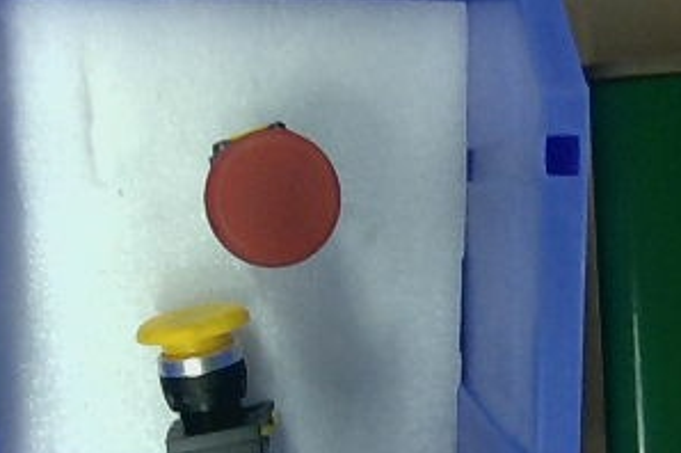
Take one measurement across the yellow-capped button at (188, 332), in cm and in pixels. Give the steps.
True span: about 3.5 cm
Opposite edges: (142, 343), (247, 320)
Span in pixels = sqrt((247 - 142)^2 + (343 - 320)^2) = 107 px
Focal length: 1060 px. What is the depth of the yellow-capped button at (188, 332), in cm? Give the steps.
Depth = focal length * true span / span in pixels = 1060 * 3.5 / 107 = 34.7 cm
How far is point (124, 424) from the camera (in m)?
0.379
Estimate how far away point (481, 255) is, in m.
0.350
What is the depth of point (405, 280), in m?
0.376
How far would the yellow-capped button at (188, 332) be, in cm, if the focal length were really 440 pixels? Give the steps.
Depth = focal length * true span / span in pixels = 440 * 3.5 / 107 = 14.4 cm
